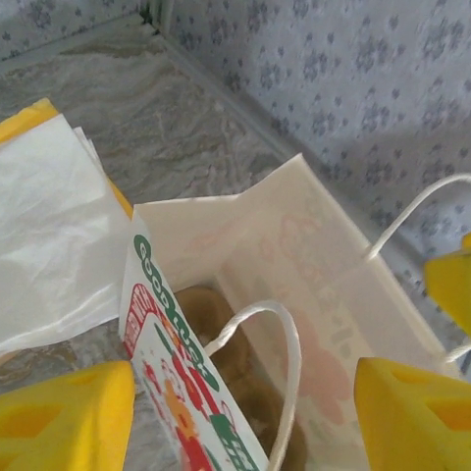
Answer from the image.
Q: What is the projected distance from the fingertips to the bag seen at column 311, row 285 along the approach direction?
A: 170 mm
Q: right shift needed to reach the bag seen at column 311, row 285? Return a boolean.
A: true
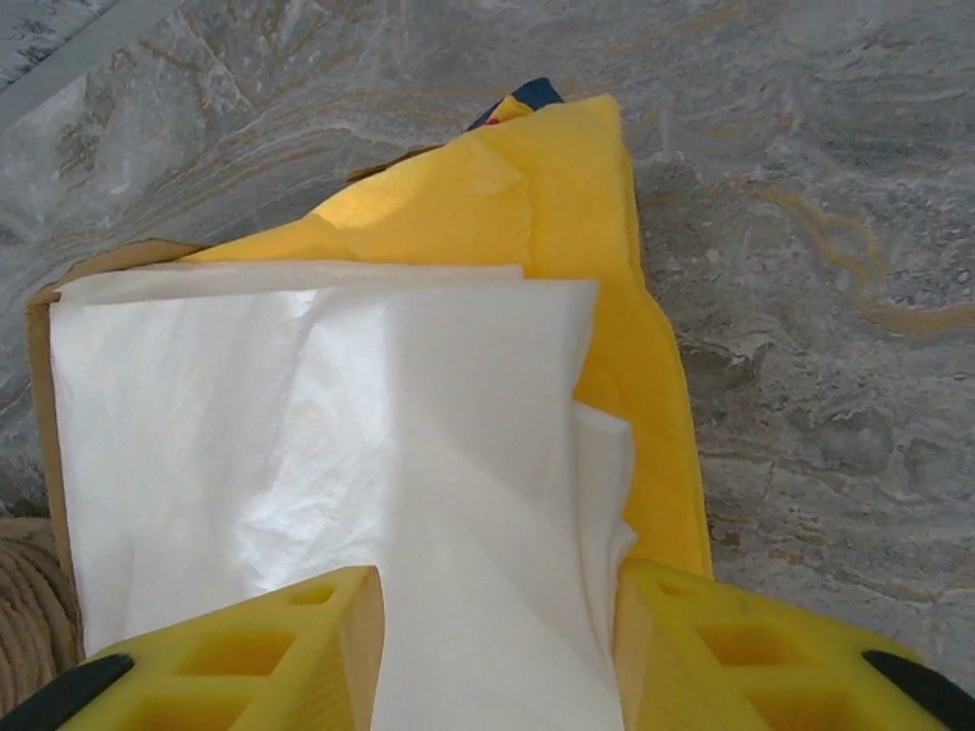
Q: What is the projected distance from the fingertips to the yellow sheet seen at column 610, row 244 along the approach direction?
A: 28 mm
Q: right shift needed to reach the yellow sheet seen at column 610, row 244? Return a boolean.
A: true
